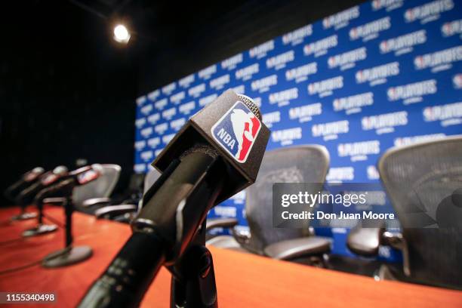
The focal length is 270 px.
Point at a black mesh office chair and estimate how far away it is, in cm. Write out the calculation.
Pixel: (421, 213)
Edge pixels: (417, 281), (426, 142)
Apparent span = sqrt((426 - 417)^2 + (281 - 142)^2) = 139 px
True span ≈ 50.0 cm
Depth = focal length * true span / apparent span = 270 * 50.0 / 139 = 97.1 cm
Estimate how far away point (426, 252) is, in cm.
98.0
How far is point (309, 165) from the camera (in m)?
1.292
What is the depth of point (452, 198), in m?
0.933
